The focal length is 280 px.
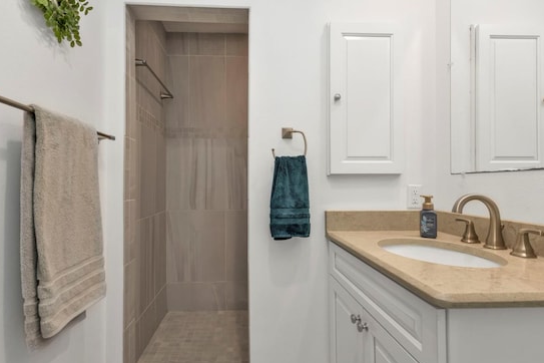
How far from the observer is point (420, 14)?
5.01 feet

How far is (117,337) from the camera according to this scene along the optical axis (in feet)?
4.40

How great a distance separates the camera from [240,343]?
1.80m

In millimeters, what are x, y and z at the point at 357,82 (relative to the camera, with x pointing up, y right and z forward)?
(506, 433, 1447)

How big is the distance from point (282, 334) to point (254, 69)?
1368mm

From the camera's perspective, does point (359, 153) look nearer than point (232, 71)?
Yes

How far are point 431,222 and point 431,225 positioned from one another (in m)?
0.01

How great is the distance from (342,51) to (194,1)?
79 cm

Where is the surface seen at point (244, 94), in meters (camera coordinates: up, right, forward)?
(0.73, -0.23, 2.32)

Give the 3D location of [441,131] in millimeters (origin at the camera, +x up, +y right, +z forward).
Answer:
(260, 884, 1502)

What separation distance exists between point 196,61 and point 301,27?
1.14 m

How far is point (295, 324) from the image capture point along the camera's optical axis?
1437 mm

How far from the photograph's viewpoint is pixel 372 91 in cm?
146

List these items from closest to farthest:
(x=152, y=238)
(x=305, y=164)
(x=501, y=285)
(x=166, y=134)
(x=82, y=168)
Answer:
1. (x=501, y=285)
2. (x=82, y=168)
3. (x=305, y=164)
4. (x=152, y=238)
5. (x=166, y=134)

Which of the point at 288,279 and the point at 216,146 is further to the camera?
the point at 216,146

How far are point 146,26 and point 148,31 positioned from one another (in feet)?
0.15

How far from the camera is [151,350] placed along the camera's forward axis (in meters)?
1.70

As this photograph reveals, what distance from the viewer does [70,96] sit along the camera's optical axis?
41.5 inches

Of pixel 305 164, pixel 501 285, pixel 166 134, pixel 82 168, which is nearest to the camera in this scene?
pixel 501 285

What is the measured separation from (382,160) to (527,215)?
60 cm

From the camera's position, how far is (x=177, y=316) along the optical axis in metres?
2.18

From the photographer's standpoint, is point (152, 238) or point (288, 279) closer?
point (288, 279)

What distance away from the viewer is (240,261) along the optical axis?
7.59 feet
